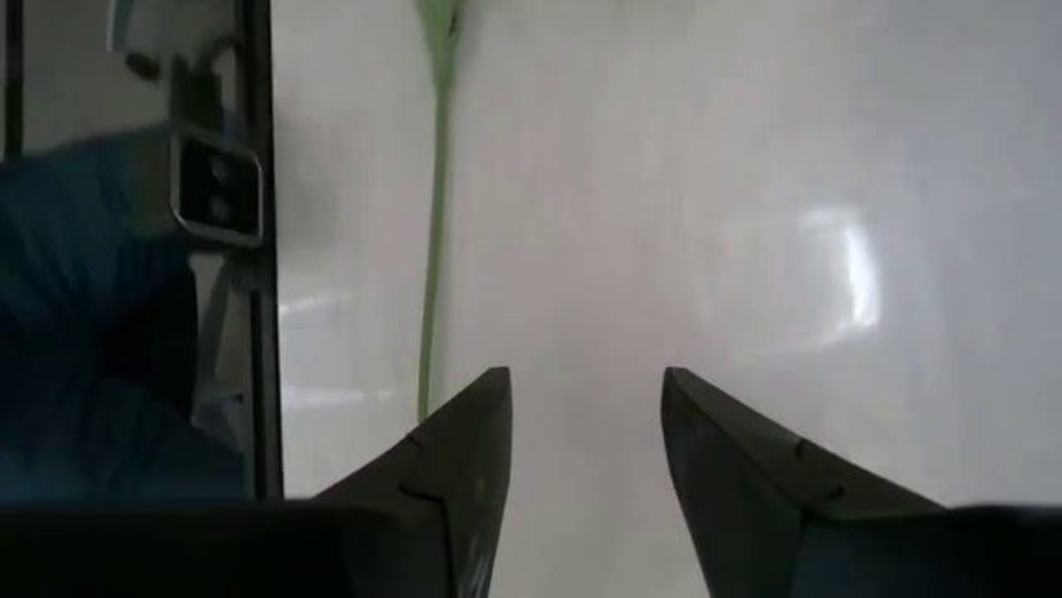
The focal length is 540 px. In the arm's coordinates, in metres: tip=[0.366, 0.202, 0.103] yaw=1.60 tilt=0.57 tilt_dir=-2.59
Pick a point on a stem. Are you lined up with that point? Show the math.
Stem: at (435, 216)
Spot straight below the gripper: (648, 383)
Error right in the picture ≈ -0.088 m
Error up in the picture ≈ 0.071 m
Picture right, in the arm's axes = (cos(yaw), sin(yaw)) = (cos(1.60), sin(1.60)) = (-0.029, 1.000)
Picture up, in the arm's axes = (-sin(yaw), cos(yaw)) = (-1.000, -0.029)
Move = error right × picture right + error up × picture up = -0.088 × (-0.029, 1.000) + 0.071 × (-1.000, -0.029) = (-0.068, -0.090) m
Target = tip + move = (0.366, 0.202) + (-0.068, -0.090) = (0.298, 0.112) m
Distance to move = √((-0.068)² + (-0.090)²) = 0.113 m
Lined up (within 0.02 m)? 0.113 ≥ 0.02, so no
